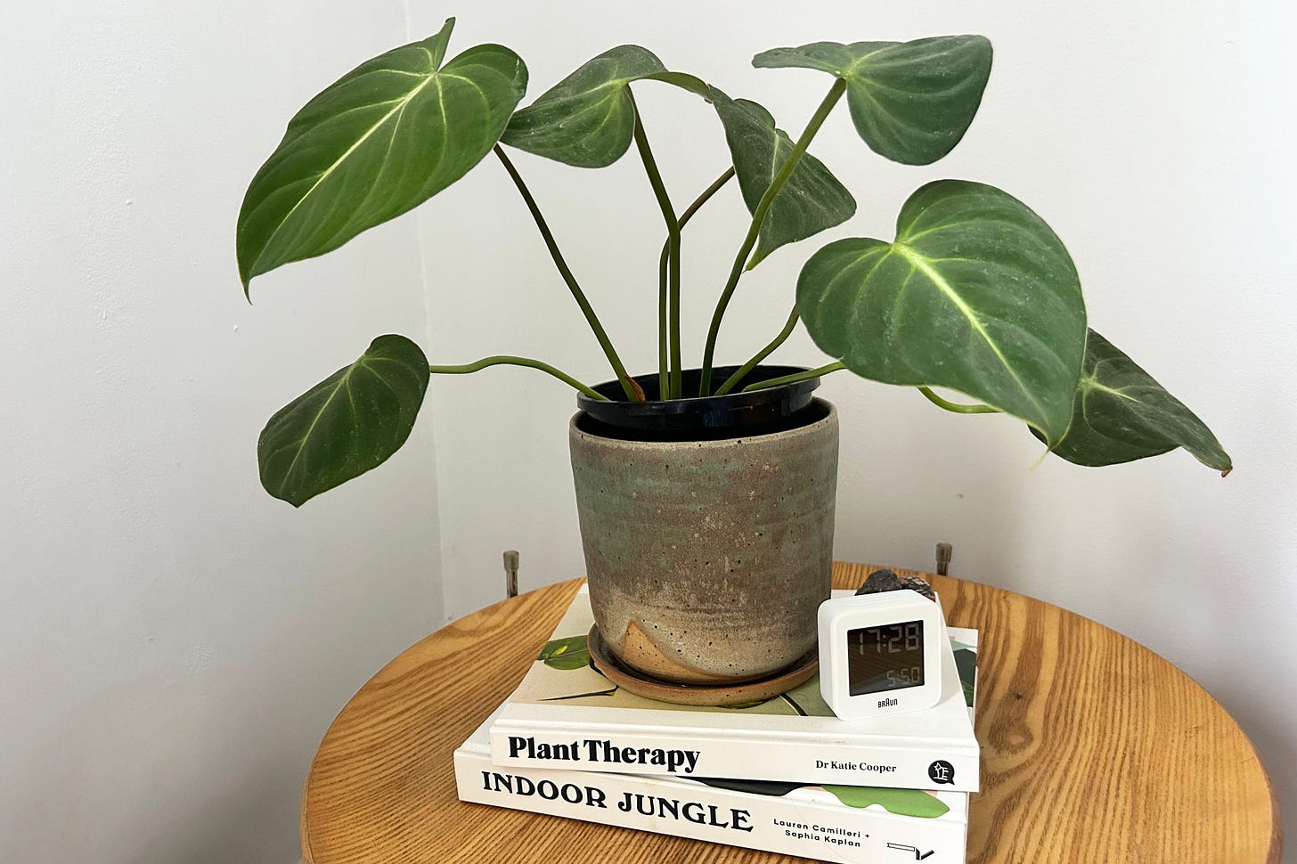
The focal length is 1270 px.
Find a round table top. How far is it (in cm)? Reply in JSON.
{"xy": [1032, 727], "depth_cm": 72.6}
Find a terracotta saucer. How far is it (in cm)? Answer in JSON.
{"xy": [696, 689], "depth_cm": 66.9}
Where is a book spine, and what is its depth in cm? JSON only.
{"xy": [714, 812], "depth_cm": 62.9}
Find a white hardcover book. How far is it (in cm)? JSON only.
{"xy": [728, 738], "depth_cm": 62.8}
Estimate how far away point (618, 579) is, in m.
0.672
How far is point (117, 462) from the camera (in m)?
0.878
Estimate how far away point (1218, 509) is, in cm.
91.1
